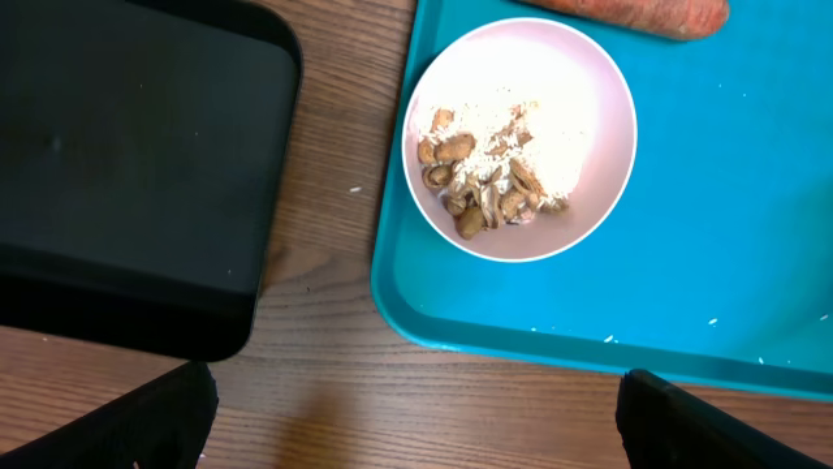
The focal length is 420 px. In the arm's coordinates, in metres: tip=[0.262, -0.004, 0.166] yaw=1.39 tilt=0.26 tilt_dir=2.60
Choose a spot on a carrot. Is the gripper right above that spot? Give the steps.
Carrot: pixel (683, 20)
Where the gripper would land: (390, 235)
Error right in the picture ~ 0.158 m
Error up in the picture ~ 0.121 m
Picture right, in the arm's axes = (cos(yaw), sin(yaw)) = (cos(1.39), sin(1.39)) = (0.180, 0.984)
Picture up, in the arm's axes = (-sin(yaw), cos(yaw)) = (-0.984, 0.180)
Move = error right * picture right + error up * picture up = 0.158 * (0.180, 0.984) + 0.121 * (-0.984, 0.180) = (-0.091, 0.177) m
Target = tip + move = (0.262, -0.004) + (-0.091, 0.177) = (0.171, 0.173) m
Distance to move = sqrt((-0.091)**2 + 0.177**2) = 0.199 m
Lined up (within 0.02 m)? 0.199 >= 0.02, so no
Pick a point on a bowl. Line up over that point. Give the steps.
Bowl: pixel (518, 51)
Where the gripper would land: (390, 235)
Error right in the picture ~ 0.065 m
Error up in the picture ~ 0.100 m
Picture right, in the arm's axes = (cos(yaw), sin(yaw)) = (cos(1.39), sin(1.39)) = (0.180, 0.984)
Picture up, in the arm's axes = (-sin(yaw), cos(yaw)) = (-0.984, 0.180)
Move = error right * picture right + error up * picture up = 0.065 * (0.180, 0.984) + 0.100 * (-0.984, 0.180) = (-0.087, 0.082) m
Target = tip + move = (0.262, -0.004) + (-0.087, 0.082) = (0.175, 0.078) m
Distance to move = sqrt((-0.087)**2 + 0.082**2) = 0.120 m
Lined up before moving (within 0.02 m)? 0.120 >= 0.02, so no
